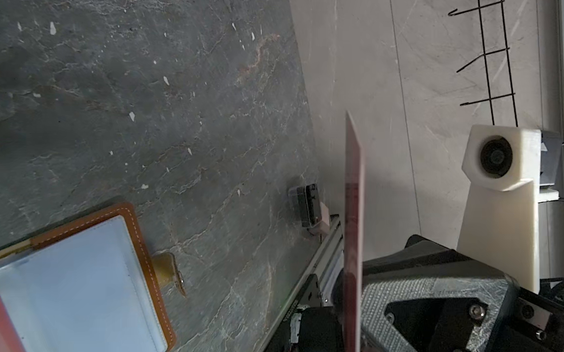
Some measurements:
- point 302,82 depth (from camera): 619 millimeters
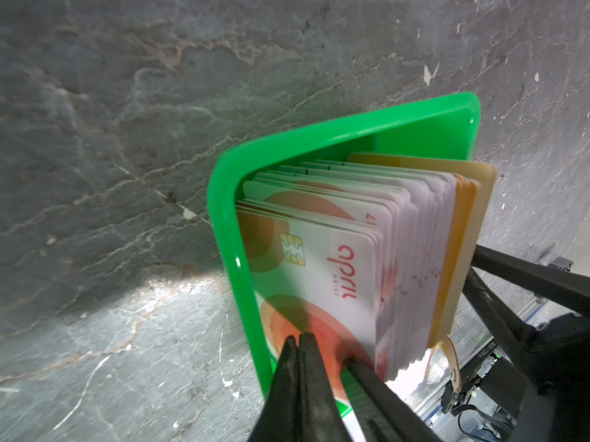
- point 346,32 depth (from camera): 92 millimeters
